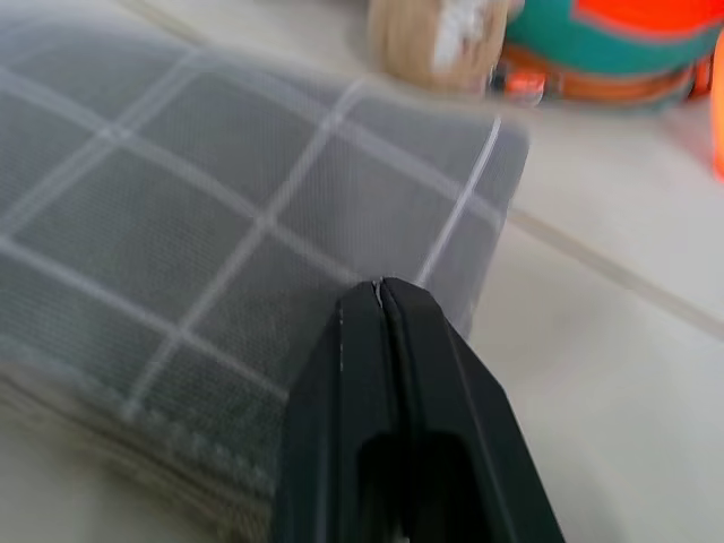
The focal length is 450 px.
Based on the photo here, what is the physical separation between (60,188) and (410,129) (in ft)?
0.287

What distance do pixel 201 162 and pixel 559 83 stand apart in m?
0.222

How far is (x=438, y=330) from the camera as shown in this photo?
0.228 ft

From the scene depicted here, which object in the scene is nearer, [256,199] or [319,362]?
[319,362]

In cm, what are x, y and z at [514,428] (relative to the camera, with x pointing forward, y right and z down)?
(6.1, 2.2, 2.1)

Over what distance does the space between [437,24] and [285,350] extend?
18.9 cm

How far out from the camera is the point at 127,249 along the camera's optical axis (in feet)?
0.293

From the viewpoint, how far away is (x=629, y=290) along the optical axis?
177mm

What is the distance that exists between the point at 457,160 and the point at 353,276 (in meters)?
0.050

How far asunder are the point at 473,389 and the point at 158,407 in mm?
52

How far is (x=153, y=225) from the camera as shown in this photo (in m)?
0.094

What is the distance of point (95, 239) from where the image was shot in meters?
0.089

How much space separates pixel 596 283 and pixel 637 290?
0.061ft

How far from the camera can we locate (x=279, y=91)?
12.2 centimetres

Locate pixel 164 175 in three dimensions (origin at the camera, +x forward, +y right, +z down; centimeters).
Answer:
(10.1, -4.3, -2.2)

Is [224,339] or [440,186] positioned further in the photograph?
[440,186]

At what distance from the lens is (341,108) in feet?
0.407

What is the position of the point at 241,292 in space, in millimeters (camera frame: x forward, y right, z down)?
(90, -23, 4)

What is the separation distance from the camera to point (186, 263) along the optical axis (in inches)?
3.58

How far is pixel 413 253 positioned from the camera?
0.345 feet
